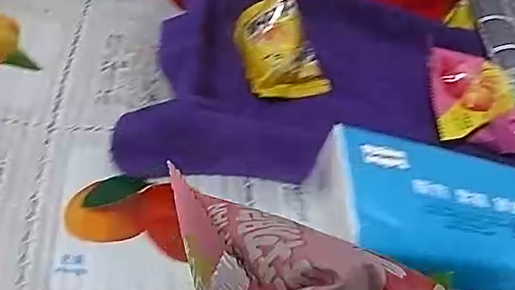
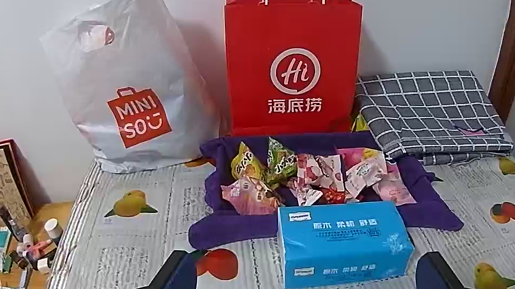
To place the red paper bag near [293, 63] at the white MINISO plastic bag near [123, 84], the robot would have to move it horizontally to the left in the image.
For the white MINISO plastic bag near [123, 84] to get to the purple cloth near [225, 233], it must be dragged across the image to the right.
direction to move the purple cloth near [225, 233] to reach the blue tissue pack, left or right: right
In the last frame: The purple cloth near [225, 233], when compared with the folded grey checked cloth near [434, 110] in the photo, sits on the left.
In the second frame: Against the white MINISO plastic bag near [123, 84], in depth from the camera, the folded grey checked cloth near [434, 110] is farther.
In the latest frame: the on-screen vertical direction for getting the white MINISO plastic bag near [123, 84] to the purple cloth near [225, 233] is down
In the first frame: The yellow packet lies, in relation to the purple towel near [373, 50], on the left side of it in the image.
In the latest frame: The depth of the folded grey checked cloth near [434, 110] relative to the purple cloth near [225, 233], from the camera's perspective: farther.
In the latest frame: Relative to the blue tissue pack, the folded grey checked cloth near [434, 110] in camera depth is farther.
